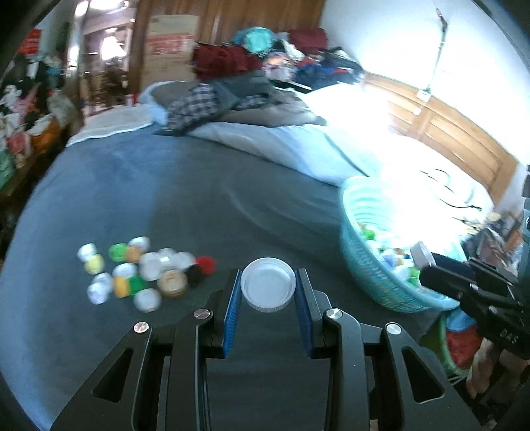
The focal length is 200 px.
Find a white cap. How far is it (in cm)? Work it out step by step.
Pixel: (267, 278)
Edge pixels: (268, 257), (268, 312)
Span in pixels = 312 - 257 = 55 px
Physical span ~ 3.2 cm
Depth = focal length * physical span / span in pixels = 200 * 3.2 / 55 = 11.6 cm
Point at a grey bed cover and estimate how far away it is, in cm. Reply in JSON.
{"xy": [205, 198], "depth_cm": 41.5}
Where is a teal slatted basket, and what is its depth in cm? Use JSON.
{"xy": [365, 202], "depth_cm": 43.9}
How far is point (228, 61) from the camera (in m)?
1.13
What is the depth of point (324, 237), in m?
0.40
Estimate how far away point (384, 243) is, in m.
0.39
